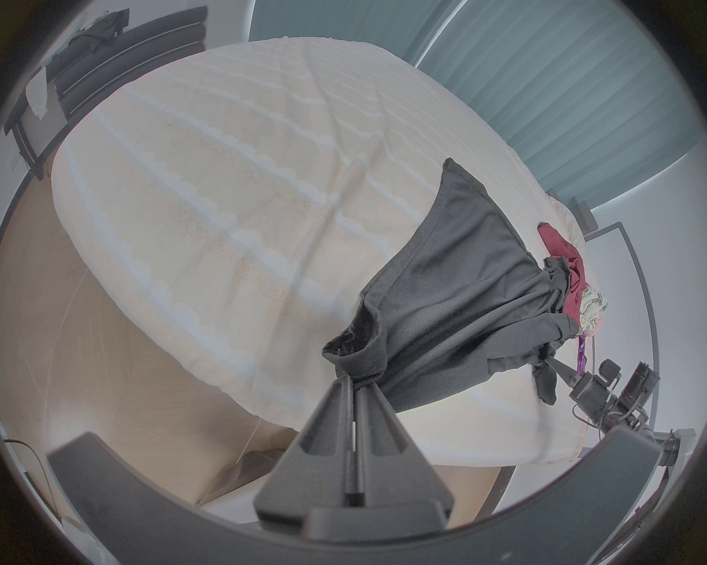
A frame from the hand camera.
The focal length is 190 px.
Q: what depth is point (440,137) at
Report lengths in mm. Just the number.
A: 339
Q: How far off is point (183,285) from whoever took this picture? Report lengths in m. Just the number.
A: 0.113
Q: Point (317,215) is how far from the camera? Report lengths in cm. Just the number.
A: 16.8
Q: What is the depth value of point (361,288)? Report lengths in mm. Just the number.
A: 163
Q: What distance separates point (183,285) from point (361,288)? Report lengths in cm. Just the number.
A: 14.2
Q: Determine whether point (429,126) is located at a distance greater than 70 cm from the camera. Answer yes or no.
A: no
